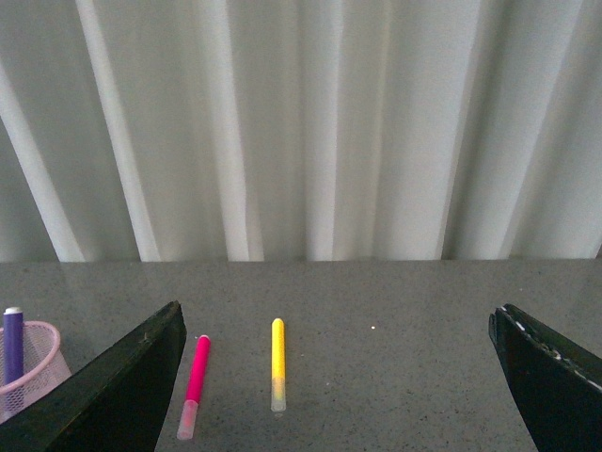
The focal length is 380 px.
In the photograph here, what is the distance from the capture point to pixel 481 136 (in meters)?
0.599

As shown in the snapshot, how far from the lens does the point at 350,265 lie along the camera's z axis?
650mm

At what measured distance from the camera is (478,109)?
22.71 inches

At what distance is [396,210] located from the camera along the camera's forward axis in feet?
2.127

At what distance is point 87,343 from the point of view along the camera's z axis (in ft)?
1.611

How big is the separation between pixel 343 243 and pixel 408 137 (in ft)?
0.687

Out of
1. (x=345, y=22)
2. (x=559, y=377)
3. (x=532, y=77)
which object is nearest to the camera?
(x=559, y=377)

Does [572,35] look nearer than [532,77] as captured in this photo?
Yes

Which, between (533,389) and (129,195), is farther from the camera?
(129,195)

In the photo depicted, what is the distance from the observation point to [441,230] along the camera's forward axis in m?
0.642

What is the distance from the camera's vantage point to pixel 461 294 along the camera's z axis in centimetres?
57.3

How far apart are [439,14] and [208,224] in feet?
1.599

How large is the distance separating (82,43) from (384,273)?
561 mm

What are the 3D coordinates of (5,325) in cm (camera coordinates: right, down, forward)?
(-25.2, 8.1, 31.6)

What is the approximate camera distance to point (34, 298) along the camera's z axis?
1.891ft

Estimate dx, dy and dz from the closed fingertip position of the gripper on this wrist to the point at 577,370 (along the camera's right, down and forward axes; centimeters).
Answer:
(4.5, 0.4, -2.9)

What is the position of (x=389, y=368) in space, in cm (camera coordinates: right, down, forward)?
(10.6, 16.5, 44.6)

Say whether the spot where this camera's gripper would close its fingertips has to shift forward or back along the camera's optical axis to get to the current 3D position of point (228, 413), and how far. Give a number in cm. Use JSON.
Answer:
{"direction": "forward", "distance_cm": 29.5}

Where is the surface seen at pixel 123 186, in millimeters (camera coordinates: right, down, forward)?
(-277, -68, 582)

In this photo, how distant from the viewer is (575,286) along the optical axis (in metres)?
0.584

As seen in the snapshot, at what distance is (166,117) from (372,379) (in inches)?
18.16

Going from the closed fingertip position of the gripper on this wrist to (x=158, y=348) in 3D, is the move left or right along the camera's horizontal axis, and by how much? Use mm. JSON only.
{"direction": "left", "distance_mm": 40}

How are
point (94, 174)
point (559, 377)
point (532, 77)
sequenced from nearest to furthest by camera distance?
point (559, 377) < point (532, 77) < point (94, 174)

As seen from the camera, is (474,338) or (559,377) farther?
(474,338)

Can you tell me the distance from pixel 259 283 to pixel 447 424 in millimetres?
330

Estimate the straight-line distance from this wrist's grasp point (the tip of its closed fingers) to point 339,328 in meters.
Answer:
0.426

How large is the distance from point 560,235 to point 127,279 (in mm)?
756
